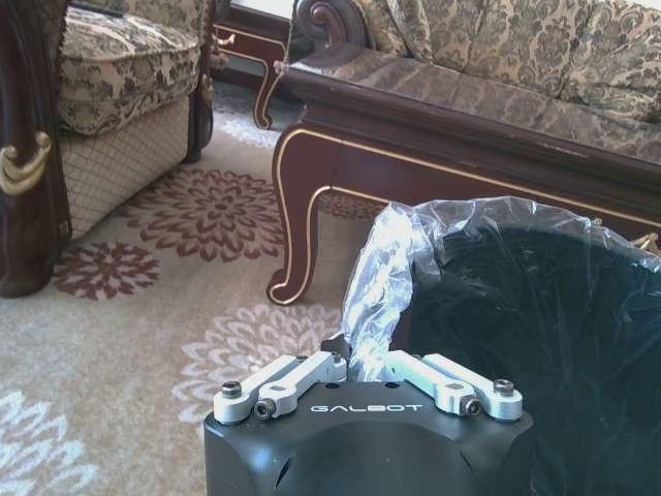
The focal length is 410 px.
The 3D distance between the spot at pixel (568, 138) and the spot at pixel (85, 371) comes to 35.0 inches.
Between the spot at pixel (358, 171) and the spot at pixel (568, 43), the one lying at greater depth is the spot at pixel (568, 43).
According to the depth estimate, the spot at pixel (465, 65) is 82.8 inches from the camera.
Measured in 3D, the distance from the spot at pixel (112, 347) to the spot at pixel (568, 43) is 96.0 inches.
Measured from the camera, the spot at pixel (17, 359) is 26.2 inches away.
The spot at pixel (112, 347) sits 28.7 inches from the camera.
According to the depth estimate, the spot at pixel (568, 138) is 26.1 inches from the camera.
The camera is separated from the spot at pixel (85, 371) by 26.6 inches.
